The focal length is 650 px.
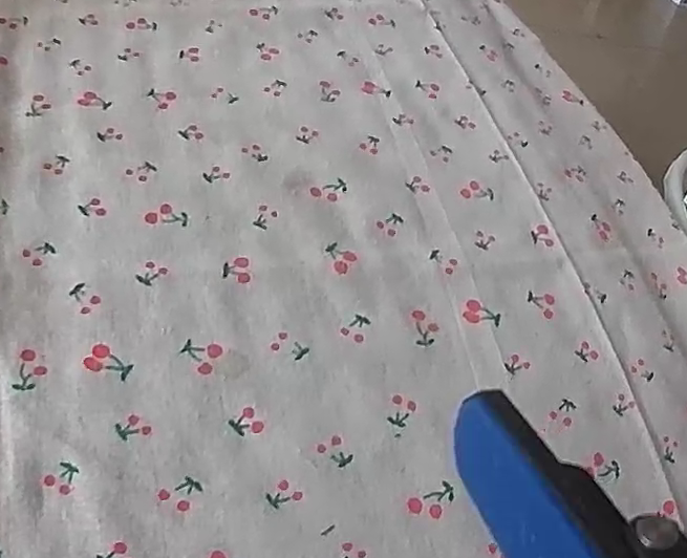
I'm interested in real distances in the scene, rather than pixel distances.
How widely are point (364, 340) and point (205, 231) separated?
82 millimetres

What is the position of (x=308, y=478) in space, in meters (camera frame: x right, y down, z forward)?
(-0.010, 0.069, 0.217)

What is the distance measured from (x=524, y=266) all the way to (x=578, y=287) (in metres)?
0.030

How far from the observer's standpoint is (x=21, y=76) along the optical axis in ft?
0.979

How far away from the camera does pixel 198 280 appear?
0.831ft

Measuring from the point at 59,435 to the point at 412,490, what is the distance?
125 millimetres

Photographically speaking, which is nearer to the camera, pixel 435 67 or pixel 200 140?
pixel 200 140

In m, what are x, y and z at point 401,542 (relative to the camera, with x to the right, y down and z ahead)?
(0.024, 0.091, 0.211)

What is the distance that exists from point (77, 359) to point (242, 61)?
20.1 centimetres

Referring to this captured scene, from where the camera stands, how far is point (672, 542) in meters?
0.074

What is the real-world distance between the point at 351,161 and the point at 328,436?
0.473ft

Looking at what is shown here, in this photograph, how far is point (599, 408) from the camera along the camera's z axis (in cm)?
26.4

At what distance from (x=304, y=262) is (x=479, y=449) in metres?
0.171

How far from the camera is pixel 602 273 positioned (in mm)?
312

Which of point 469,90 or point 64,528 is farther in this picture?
point 469,90

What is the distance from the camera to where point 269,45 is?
1.181 ft

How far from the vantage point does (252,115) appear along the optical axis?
1.049ft

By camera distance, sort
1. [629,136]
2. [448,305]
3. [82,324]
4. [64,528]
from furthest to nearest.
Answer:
[629,136], [448,305], [82,324], [64,528]

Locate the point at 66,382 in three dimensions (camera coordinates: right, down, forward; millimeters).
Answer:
(-97, 38, 213)

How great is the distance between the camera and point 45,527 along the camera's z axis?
181 millimetres

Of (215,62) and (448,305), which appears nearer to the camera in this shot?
(448,305)

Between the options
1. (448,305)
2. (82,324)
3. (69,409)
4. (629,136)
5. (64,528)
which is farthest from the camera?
(629,136)

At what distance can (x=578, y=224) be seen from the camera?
12.97 inches
